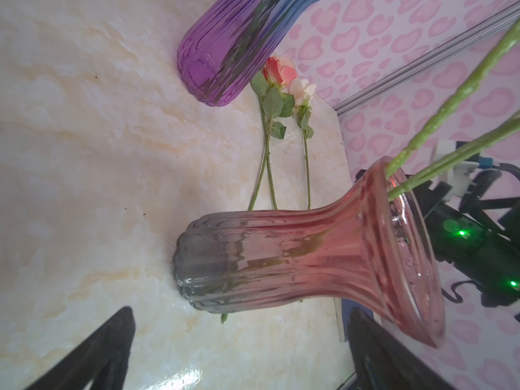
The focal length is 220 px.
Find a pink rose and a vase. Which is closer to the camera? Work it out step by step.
Pink rose: at (280, 72), depth ≈ 46.6 cm
Vase: at (351, 249), depth ≈ 11.7 cm
Compare the depths: 11.7 < 46.6
Answer: vase
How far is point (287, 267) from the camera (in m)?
0.157
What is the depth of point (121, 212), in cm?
22.4
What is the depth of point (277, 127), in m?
0.448
